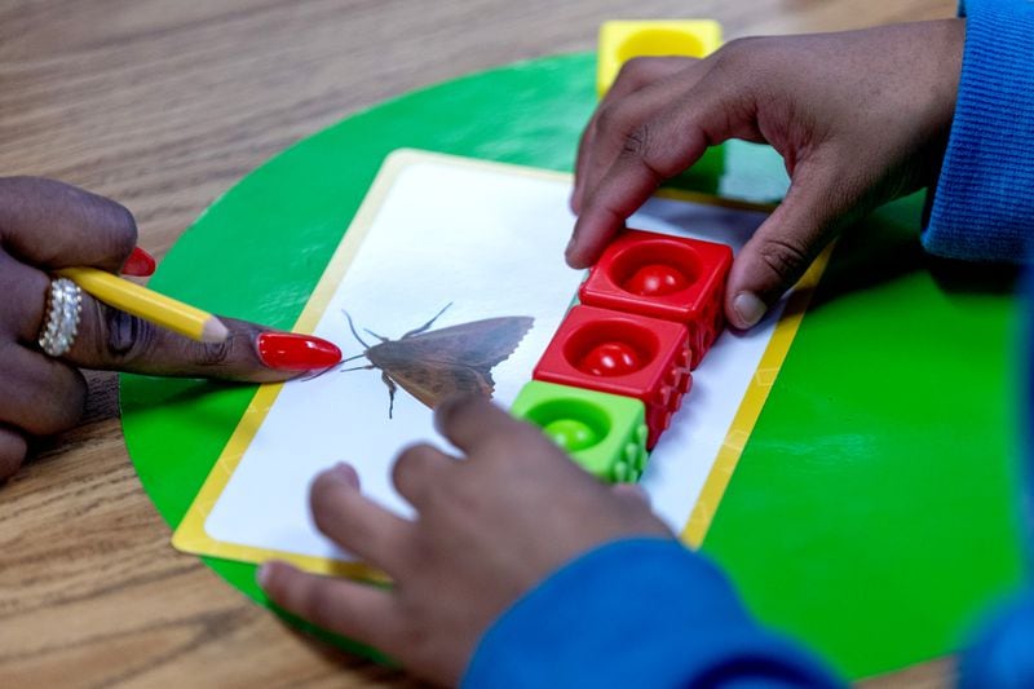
camera range to the green circular board near <826, 436>	42.2 centimeters
the silver ring near <61, 317> z distance from camera	43.1 centimeters
line length the yellow pop-it cube near <652, 43> to the silver ring near <61, 317>	18.9 centimeters
